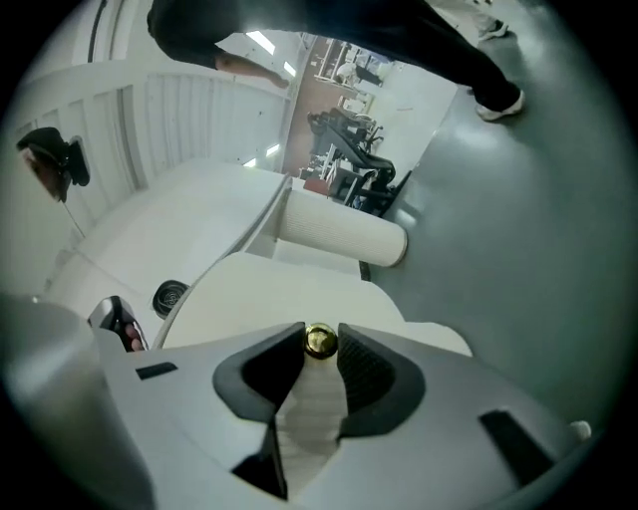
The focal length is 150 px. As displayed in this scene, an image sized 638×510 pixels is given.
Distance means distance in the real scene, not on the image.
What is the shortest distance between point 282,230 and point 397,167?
5.406ft

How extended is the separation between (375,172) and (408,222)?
0.60 meters

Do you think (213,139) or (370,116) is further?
(370,116)

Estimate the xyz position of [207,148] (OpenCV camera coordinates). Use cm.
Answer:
(-197.4, -180.6, 192.0)

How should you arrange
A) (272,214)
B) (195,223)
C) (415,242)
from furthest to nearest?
(195,223) → (415,242) → (272,214)

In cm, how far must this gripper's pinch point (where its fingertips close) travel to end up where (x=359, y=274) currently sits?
107.2

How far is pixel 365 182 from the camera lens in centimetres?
116.8

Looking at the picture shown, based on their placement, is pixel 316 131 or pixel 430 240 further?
pixel 316 131

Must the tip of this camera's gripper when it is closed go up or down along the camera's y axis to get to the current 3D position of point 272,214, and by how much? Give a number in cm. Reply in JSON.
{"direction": "up", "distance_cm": 19.4}

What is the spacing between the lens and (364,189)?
103.2 centimetres

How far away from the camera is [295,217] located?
70.3cm

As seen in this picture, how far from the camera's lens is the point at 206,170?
151.5cm

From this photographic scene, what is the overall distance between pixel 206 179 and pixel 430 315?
226.4 centimetres

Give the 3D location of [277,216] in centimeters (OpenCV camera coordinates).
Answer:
(-20.2, -16.6, 66.4)

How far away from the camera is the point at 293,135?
451.1 centimetres

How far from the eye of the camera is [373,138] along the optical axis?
222.9 cm

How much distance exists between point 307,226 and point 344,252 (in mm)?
246

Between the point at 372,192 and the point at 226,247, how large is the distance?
1102 mm

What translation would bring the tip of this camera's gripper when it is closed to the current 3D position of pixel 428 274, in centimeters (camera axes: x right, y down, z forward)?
(49.3, 4.6, 49.2)

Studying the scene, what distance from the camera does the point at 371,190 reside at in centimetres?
104.3

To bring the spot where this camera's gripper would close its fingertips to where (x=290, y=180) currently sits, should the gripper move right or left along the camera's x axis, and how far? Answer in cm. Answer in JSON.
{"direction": "left", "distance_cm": 15.2}

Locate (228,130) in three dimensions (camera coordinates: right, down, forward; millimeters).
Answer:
(-1849, -2432, 2214)

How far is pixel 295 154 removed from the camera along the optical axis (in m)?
5.02

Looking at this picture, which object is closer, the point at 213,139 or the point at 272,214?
the point at 272,214

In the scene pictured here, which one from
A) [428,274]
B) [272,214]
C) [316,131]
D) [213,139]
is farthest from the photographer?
[213,139]

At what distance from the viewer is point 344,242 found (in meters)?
0.77

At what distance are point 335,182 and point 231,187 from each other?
43.76 inches
